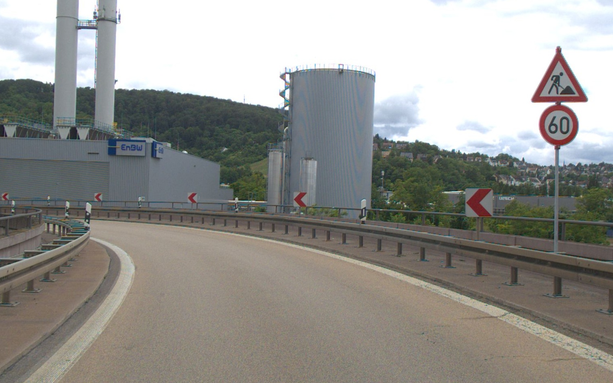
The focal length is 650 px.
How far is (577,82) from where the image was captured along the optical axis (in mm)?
9748

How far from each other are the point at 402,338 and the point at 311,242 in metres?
13.6

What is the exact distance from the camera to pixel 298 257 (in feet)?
54.9

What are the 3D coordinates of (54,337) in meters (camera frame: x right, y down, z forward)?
(-2.86, 1.58, 7.37)

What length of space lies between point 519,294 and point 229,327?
4.43m

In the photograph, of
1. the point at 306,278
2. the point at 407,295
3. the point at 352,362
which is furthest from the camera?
the point at 306,278

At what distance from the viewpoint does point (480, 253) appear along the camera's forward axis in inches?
451

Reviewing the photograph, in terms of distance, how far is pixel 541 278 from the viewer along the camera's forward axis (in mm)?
11463

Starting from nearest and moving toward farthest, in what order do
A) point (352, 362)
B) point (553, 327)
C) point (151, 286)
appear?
point (352, 362), point (553, 327), point (151, 286)

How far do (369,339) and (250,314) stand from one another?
2244 millimetres

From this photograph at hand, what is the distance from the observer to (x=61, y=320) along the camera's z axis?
8.17 m

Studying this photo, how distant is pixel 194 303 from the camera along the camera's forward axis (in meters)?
9.80

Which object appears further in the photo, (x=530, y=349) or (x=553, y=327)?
(x=553, y=327)

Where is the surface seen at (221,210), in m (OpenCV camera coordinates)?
(-4.36, 0.95, 33.42)

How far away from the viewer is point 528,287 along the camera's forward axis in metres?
10.3

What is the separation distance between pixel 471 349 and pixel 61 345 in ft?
14.2

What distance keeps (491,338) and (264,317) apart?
9.69 feet

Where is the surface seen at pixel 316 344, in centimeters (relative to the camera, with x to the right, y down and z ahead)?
(10, 156, 698)

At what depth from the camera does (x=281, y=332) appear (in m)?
7.62

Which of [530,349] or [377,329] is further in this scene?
[377,329]

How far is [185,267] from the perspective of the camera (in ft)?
49.0

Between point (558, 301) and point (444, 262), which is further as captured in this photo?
point (444, 262)

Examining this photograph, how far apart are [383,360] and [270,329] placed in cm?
194
